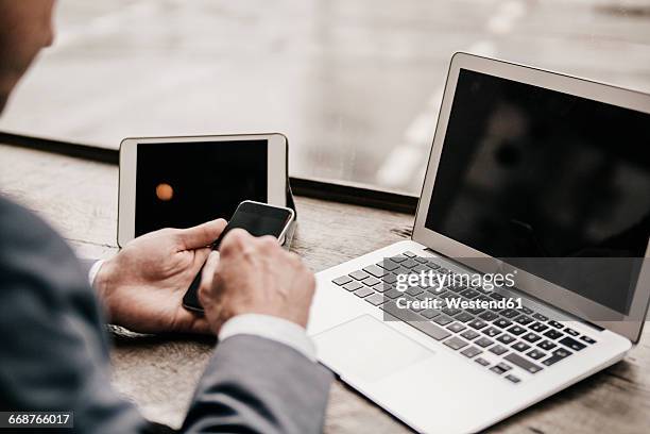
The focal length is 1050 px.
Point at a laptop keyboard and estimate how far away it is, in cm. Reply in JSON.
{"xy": [468, 323], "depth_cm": 100.8}
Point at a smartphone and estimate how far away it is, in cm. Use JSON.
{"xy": [254, 227], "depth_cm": 107.4}
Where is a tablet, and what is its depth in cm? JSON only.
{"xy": [197, 180], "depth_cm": 115.7}
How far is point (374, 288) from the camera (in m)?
1.07
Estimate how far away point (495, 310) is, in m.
1.03
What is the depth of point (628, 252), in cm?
97.6
